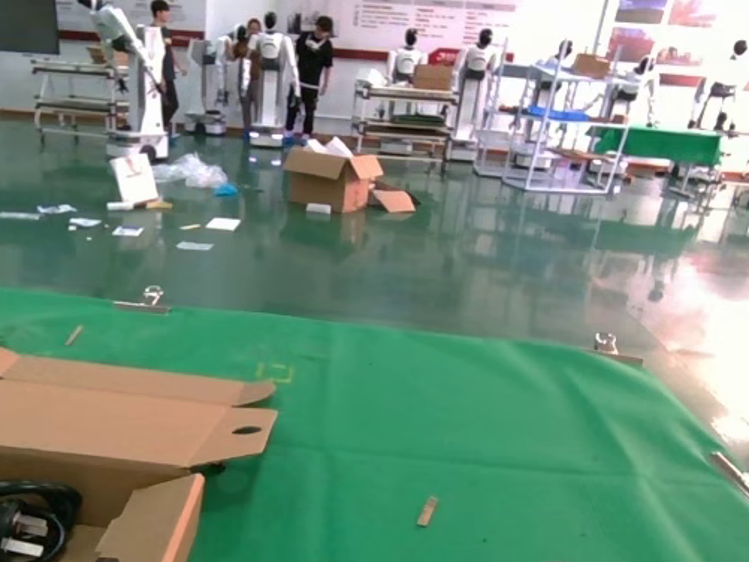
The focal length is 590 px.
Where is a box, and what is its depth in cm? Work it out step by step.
Location: (332, 180)
Endpoints: (287, 177), (368, 185)
Span in the image = sqrt((368 - 287)^2 + (185 - 177)^2) = 81 px
Actual span: about 56.4 cm
Depth = focal length * actual span / span in the image = 590 * 56.4 / 81 = 410.8 cm
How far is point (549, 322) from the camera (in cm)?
281.0
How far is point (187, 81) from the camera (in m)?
5.321
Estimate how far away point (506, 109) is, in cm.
494.0
